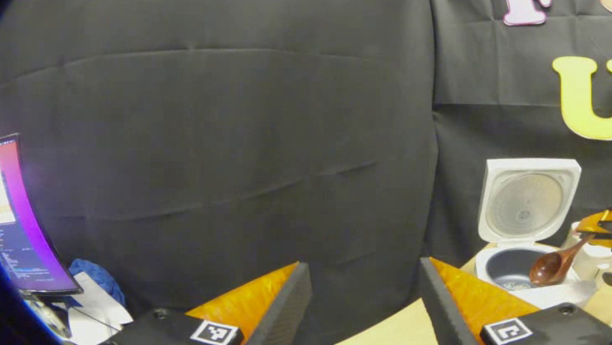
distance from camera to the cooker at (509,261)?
52.4 cm

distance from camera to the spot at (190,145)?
61.5 cm

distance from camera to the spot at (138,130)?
54.1 cm

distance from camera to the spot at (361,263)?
97.3 cm

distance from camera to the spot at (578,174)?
37.0 cm

